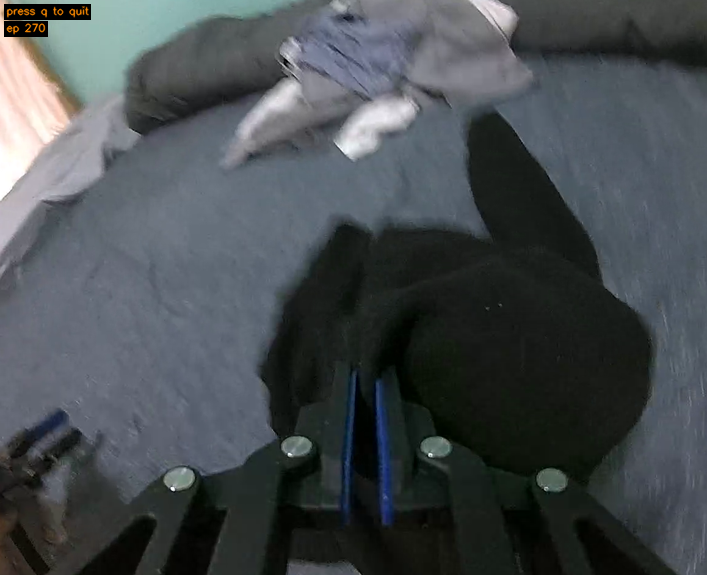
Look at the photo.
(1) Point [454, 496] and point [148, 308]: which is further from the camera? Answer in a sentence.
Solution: In terms of distance to the camera, between point [454, 496] and point [148, 308] the larger belongs to point [148, 308].
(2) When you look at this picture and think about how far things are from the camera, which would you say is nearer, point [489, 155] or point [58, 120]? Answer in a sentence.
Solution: Comparing point [489, 155] with point [58, 120], the nearer to the camera is point [489, 155].
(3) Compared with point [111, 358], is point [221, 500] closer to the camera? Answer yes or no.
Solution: Yes
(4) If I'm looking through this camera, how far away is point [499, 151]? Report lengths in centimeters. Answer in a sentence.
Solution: The depth of point [499, 151] is 38.2 centimetres.
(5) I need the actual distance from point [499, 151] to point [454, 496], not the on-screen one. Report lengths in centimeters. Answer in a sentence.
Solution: The distance separating point [499, 151] and point [454, 496] is roughly 39.9 centimetres.
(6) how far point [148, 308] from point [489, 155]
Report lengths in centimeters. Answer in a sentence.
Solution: Going straight from point [148, 308] to point [489, 155] covers 47.5 centimetres.
